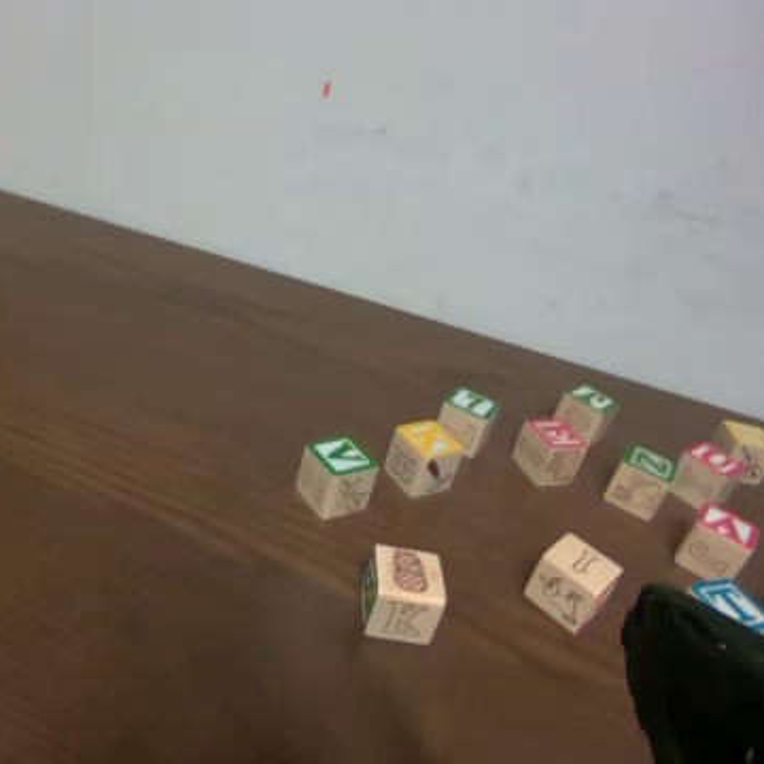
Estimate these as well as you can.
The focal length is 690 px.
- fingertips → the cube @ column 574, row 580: 267 mm
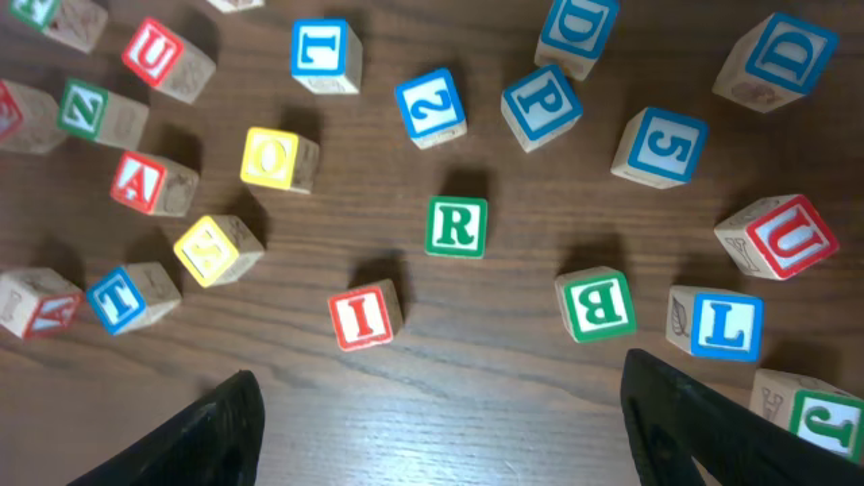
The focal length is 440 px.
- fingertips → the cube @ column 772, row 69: 222 mm
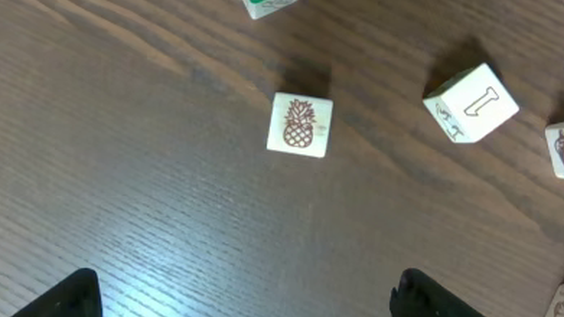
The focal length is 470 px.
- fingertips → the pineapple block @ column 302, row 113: 154 mm
